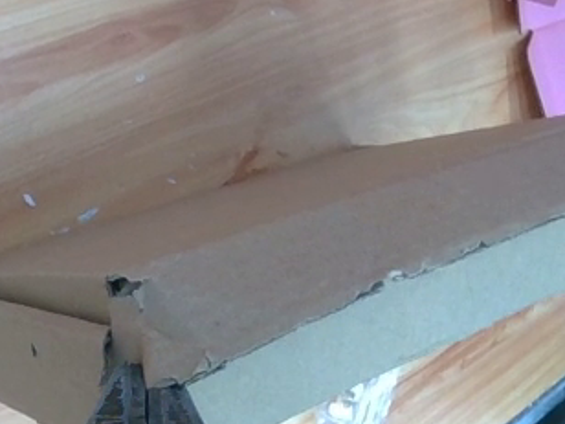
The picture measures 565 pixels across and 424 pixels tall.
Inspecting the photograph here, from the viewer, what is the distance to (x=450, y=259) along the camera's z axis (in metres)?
0.18

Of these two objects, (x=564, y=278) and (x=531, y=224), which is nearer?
(x=531, y=224)

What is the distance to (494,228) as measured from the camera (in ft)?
0.63

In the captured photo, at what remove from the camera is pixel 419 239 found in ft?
0.60

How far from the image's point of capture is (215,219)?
0.21 metres

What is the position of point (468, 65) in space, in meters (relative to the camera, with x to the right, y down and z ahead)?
(0.089, -0.071, 0.419)

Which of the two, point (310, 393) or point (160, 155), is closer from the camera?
point (310, 393)

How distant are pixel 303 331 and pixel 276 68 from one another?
0.640ft

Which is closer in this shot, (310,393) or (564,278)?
(310,393)

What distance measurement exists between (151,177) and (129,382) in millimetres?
178

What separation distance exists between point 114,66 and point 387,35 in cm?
14.4

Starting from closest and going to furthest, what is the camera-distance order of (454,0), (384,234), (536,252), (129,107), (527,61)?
(384,234), (536,252), (129,107), (454,0), (527,61)

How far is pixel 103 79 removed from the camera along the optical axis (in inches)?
11.17

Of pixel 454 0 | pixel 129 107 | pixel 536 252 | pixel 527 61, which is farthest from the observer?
pixel 527 61

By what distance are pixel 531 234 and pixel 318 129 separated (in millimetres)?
159

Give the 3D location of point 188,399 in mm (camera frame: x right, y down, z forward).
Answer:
(-15, 30, 123)

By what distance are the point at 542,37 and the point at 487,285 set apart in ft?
0.94

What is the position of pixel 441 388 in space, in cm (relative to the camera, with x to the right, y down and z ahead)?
(8.2, 9.3, 42.7)

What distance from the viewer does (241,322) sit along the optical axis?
147 mm

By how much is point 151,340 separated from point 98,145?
6.29 inches

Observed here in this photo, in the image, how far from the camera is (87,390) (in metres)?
0.15

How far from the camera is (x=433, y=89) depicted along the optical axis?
0.40 metres

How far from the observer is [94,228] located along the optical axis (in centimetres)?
27.5
